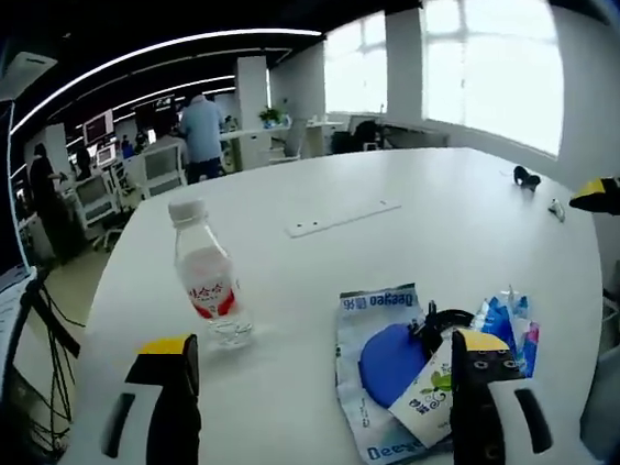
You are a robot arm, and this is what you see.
**Question:** How far away does the flat shiny packet located at (356, 401) sit from the point where this was shot?
A) 0.344 meters
B) 0.171 meters
C) 0.085 meters
**Answer:** B) 0.171 meters

**Question:** Would you say the white table located at (460, 220) sits under 0.8 meters away from the camera?
A) Yes
B) No
**Answer:** A) Yes

**Question:** In three-dimensional space, how far apart are the spot at (126, 174) and the flat shiny packet located at (356, 401)?
A) 2.640 meters
B) 5.000 meters
C) 1.394 meters
D) 9.468 meters
**Answer:** B) 5.000 meters

**Question:** How much distance separates the camera from the paper cup located at (427, 390)?
A) 0.375 meters
B) 0.122 meters
C) 0.214 meters
D) 0.657 meters
**Answer:** B) 0.122 meters

